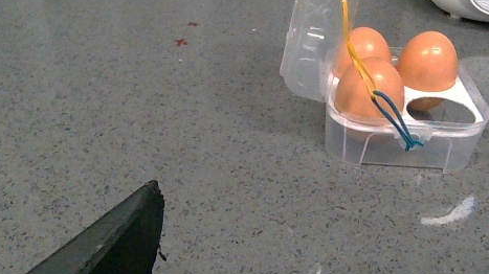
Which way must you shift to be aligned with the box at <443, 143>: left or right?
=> Going by the photo, right.
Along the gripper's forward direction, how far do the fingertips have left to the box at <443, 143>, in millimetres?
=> 126 millimetres ahead.
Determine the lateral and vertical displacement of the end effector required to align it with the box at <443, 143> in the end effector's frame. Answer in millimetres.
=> It's 78 millimetres right and 72 millimetres down in the gripper's frame.
